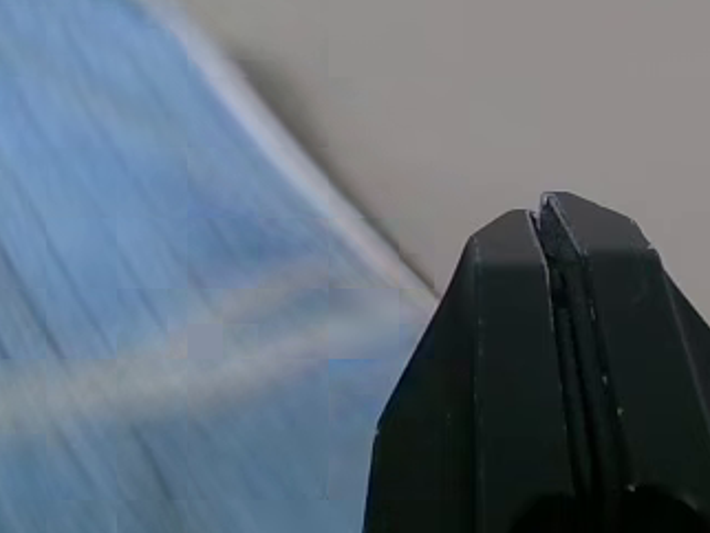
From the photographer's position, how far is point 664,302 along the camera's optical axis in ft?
0.231

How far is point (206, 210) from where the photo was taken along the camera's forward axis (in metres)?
0.189

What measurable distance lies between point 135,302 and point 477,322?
11.1cm

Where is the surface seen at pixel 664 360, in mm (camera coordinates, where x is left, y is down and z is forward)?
(-24, 7, 66)

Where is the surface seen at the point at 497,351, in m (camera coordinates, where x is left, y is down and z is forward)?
(-0.011, 0.007, 0.068)

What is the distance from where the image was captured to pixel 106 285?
0.564 feet

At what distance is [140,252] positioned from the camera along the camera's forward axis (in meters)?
0.179

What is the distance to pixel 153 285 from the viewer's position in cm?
17.2

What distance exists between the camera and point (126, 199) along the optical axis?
0.190 meters

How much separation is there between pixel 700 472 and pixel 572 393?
0.037ft

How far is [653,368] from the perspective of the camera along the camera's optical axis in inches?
2.57

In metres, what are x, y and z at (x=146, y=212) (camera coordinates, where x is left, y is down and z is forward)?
(0.043, -0.012, 0.188)

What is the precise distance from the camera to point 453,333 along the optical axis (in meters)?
0.073

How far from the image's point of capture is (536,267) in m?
0.075
